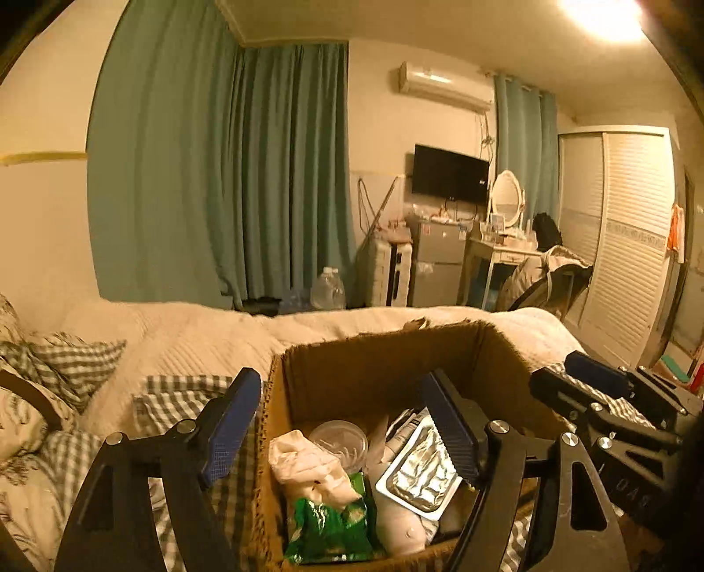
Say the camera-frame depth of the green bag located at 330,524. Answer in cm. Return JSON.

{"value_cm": 15.5}

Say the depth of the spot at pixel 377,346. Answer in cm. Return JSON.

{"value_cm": 30.0}

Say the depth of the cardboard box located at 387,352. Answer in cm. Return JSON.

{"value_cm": 30.6}

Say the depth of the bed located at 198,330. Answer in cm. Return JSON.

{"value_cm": 49.3}

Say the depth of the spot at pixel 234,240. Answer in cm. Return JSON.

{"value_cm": 205.9}

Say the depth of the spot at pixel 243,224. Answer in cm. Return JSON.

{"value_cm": 209.3}

